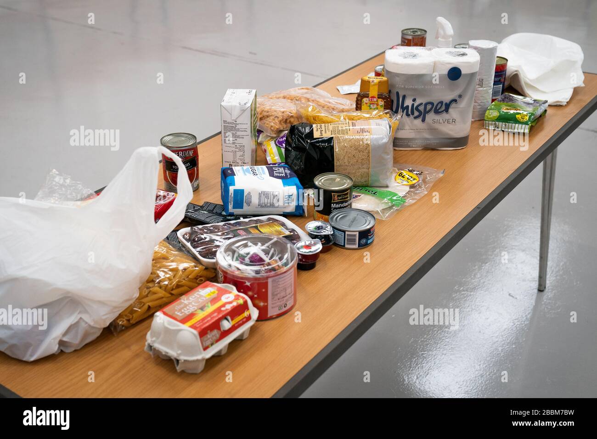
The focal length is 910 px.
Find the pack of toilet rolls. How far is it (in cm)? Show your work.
Position in the image: (431, 95)
Edge pixels: (429, 47), (435, 148)
Size in the image = sqrt((435 - 429)**2 + (148 - 47)**2) = 101 px
True size ~ 21.1 cm
Depth = focal length * true size / size in the image = 910 * 21.1 / 101 = 190.1 cm
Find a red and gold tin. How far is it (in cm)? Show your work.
Position in the image: (261, 272)
Edge pixels: (230, 239), (294, 306)
Size in the image = sqrt((294 - 230)**2 + (306 - 239)**2) = 93 px
True size ~ 14.6 cm
Depth = focal length * true size / size in the image = 910 * 14.6 / 93 = 142.9 cm
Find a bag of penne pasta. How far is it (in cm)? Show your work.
Position in the image: (163, 285)
Edge pixels: (112, 330), (193, 258)
Size in the image = sqrt((193 - 112)**2 + (330 - 258)**2) = 108 px
True size ~ 17.6 cm
Depth = focal length * true size / size in the image = 910 * 17.6 / 108 = 148.3 cm
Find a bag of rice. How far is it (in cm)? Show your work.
Position in the image: (341, 150)
Edge pixels: (285, 150), (391, 150)
Size in the image = 391 - 285 = 106 px
True size ~ 20.6 cm
Depth = focal length * true size / size in the image = 910 * 20.6 / 106 = 176.8 cm
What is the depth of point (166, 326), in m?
1.356
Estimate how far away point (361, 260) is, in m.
1.602
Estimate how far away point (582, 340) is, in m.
2.230
